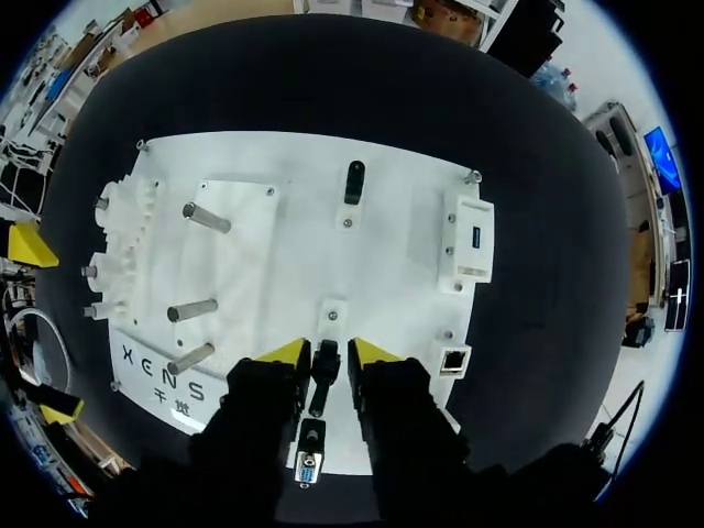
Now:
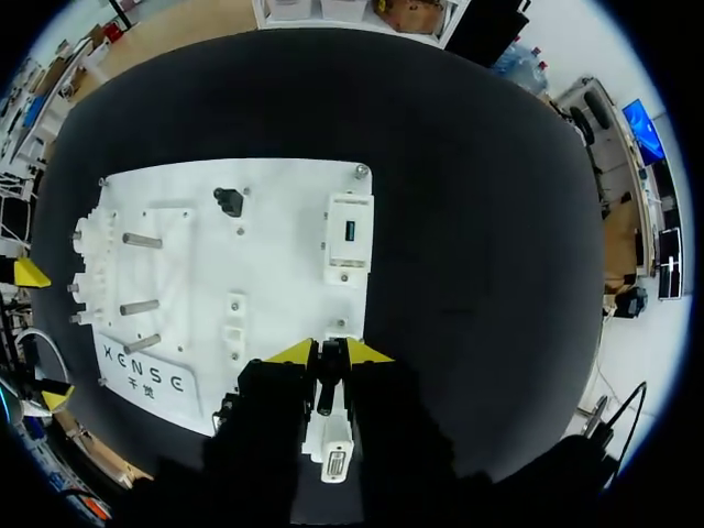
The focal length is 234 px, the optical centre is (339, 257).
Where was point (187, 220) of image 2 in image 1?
[273, 199]
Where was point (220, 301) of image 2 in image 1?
[310, 307]
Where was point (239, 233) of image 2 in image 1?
[346, 225]
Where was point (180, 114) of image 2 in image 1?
[251, 81]
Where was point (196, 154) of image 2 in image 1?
[277, 125]
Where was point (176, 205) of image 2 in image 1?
[251, 179]
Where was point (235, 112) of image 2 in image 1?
[326, 88]
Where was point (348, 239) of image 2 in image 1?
[474, 245]
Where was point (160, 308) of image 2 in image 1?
[218, 311]
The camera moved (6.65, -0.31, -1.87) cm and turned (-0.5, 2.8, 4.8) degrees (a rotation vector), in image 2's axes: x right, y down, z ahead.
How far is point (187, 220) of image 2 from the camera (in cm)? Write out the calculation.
Match in image 1: (273, 199)
Lens distortion: too large to triangulate
Estimated depth ≈ 15.3 cm
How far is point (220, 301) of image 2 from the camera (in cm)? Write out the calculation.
Match in image 1: (310, 307)
Lens distortion: too large to triangulate
Estimated depth ≈ 15.4 cm
